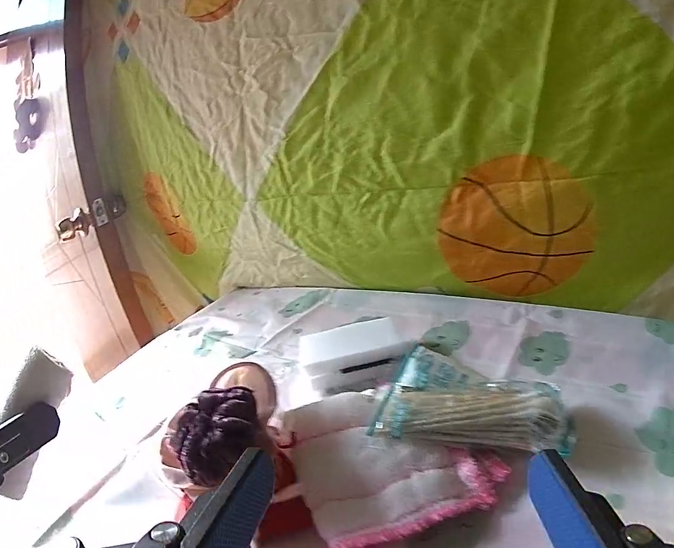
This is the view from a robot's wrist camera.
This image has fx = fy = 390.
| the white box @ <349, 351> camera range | 30.0 centimetres |
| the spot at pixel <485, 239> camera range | 33.2 centimetres |
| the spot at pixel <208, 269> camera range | 64.2 centimetres |
